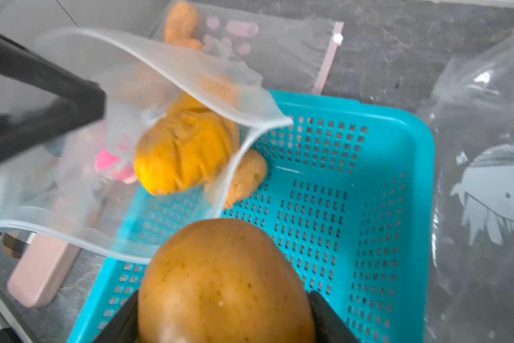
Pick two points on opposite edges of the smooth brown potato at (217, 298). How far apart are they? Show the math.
True span ≈ 5.5 cm
Edge pixels: (138, 298), (308, 298)
Span in pixels = 308 − 138 = 170 px
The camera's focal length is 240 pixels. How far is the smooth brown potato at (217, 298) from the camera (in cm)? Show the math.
Distance from the camera = focal length × true span ÷ span in pixels = 240 × 5.5 ÷ 170 = 7.8 cm
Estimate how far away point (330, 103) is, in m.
0.241
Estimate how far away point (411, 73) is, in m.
0.352
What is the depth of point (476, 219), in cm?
22.8
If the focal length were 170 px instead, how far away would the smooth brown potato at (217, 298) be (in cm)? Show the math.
Distance from the camera = focal length × true span ÷ span in pixels = 170 × 5.5 ÷ 170 = 5.5 cm
